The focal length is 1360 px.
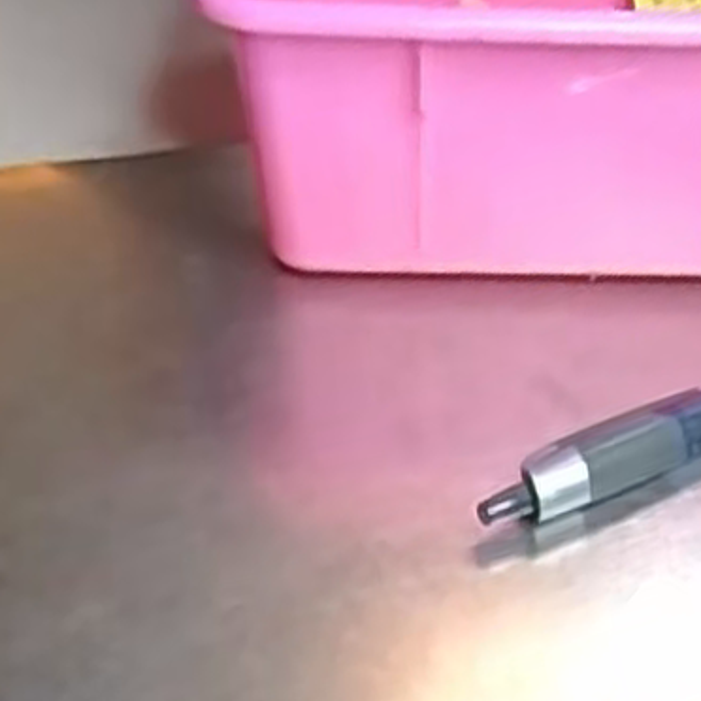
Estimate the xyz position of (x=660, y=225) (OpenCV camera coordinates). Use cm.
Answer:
(6.6, -2.6, 28.8)

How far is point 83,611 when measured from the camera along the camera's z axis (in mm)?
233

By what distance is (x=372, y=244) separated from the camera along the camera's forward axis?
0.960 ft

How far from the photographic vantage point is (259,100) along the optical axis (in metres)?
0.267

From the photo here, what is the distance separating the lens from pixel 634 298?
29.8 centimetres

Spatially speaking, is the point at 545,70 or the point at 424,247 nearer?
the point at 545,70

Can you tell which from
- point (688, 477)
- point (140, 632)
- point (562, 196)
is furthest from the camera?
point (562, 196)

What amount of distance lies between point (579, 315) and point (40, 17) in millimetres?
226

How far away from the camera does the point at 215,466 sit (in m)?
0.257

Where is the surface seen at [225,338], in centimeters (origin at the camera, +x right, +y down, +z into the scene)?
(-2.6, -0.2, 28.6)

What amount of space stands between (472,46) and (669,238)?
0.067 metres

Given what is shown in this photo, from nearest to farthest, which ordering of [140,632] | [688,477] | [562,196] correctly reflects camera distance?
1. [140,632]
2. [688,477]
3. [562,196]

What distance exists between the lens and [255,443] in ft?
0.857

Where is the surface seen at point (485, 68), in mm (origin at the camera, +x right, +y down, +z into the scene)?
(25, -53, 259)

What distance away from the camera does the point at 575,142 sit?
27.2 cm

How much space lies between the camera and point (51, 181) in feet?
1.120

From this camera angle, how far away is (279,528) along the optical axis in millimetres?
243

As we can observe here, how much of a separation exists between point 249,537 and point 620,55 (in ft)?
0.369

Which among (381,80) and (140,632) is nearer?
(140,632)

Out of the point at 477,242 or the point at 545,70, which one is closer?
the point at 545,70

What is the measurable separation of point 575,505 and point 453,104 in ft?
0.268

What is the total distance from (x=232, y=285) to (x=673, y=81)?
103mm

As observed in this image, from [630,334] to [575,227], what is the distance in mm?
26
